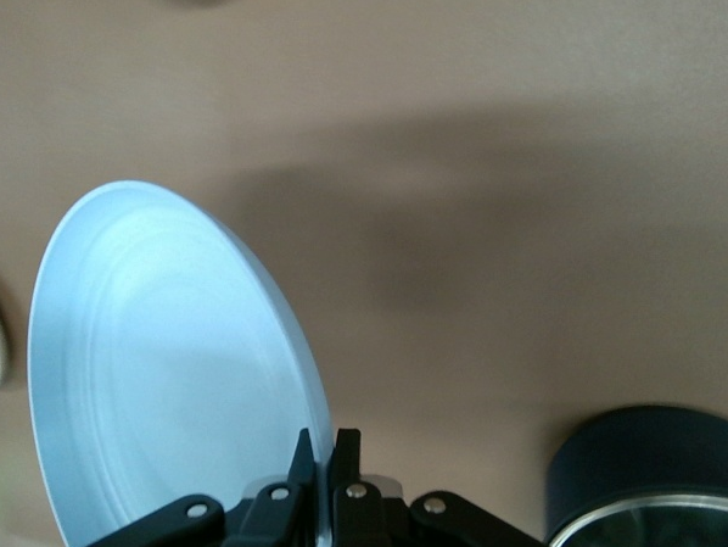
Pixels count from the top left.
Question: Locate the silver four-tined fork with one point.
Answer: not in the image

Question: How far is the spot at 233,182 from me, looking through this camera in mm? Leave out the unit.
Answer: 366

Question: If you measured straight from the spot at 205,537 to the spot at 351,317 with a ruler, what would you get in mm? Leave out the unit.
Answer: 266

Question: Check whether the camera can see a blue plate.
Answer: yep

